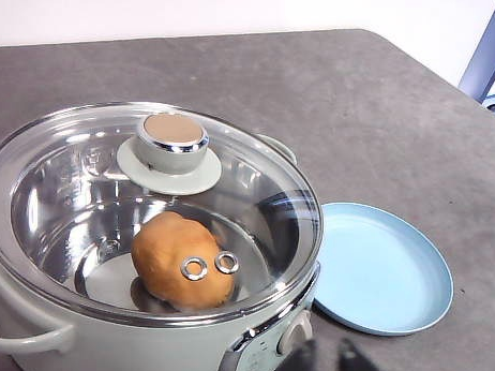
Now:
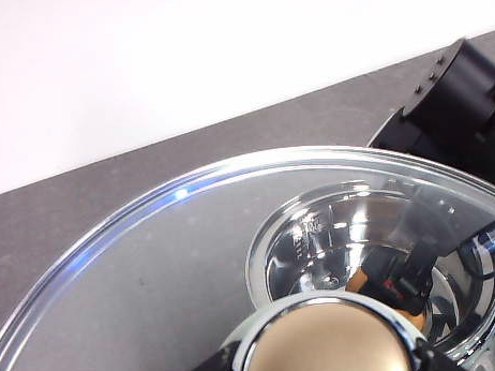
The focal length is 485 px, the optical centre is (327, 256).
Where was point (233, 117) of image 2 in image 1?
out of view
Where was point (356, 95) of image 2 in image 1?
[150, 56]
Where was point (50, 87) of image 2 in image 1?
out of view
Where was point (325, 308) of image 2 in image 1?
moved
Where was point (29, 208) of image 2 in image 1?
out of view
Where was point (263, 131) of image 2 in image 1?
[24, 70]
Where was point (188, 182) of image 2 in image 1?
out of view
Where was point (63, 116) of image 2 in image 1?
out of view
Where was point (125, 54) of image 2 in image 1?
out of view
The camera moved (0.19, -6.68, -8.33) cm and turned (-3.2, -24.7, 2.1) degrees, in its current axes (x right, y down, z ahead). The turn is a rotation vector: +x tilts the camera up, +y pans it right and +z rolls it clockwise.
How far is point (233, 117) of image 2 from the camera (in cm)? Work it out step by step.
Same point in image 1: out of view, so can't triangulate
Depth: about 88.1 cm
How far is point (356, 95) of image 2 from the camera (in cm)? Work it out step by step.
Same point in image 1: (150, 56)
Lens distortion: small
Corrected for the turn = (150, 56) rotated by (3.2, 24.7, -2.1) degrees = (358, 39)
Disparity in y = 39 - 95 = -56 px
Pixels from centre = 39 - 256 = -217 px
Depth = (focal length * move down - pixels from centre * move ahead) / disparity = (485 * (-6.68) - (-217) * (-8.33)) / (-56) = (-3239.8 - 1807.61) / (-56) = -5047.41 / (-56) = 90.1 cm
